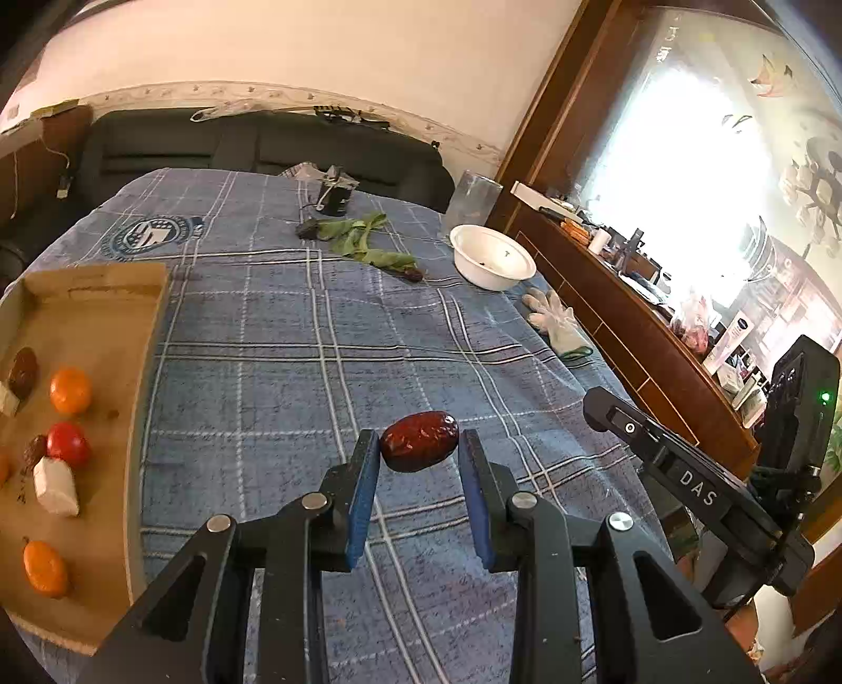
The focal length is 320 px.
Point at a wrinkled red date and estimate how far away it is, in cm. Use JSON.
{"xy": [419, 441], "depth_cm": 11.4}
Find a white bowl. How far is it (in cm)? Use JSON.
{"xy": [492, 258], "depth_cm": 54.7}
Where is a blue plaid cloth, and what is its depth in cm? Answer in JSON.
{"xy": [316, 337], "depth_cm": 28.6}
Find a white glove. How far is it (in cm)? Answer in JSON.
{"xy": [558, 321], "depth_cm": 46.4}
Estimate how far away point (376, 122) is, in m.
1.193
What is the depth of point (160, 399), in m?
0.178
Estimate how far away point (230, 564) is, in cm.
5.1
